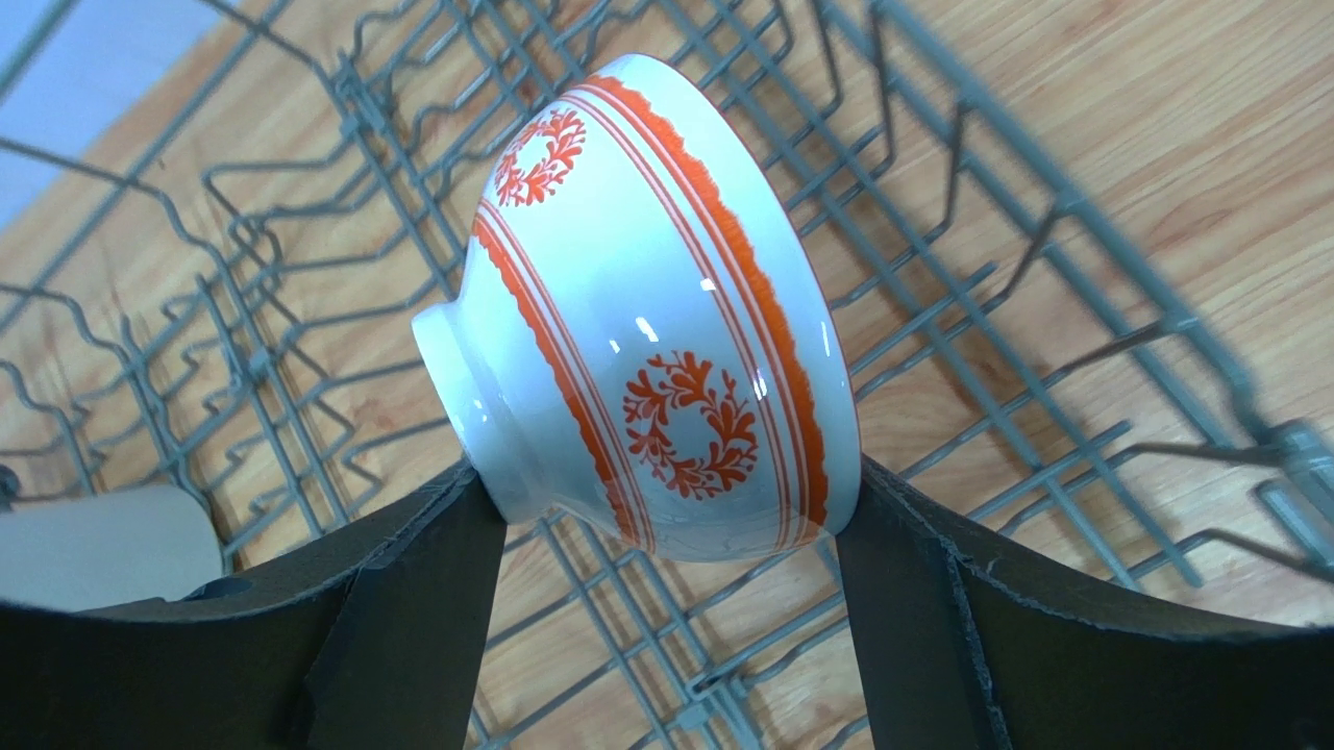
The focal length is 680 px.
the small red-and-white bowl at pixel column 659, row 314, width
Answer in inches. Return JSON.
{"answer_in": 2.6}

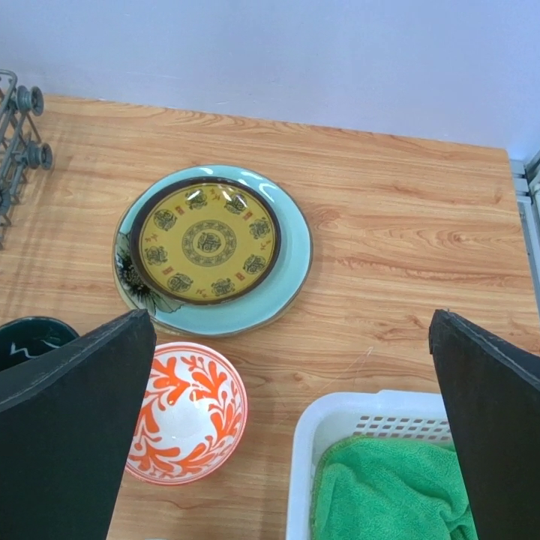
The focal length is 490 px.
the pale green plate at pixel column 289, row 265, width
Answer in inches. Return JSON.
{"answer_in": 7.8}

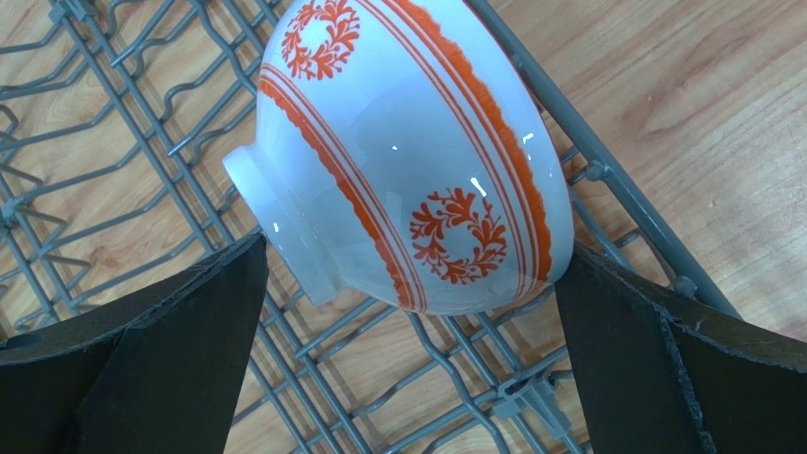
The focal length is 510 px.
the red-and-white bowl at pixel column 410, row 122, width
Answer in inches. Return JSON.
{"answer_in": 2.7}

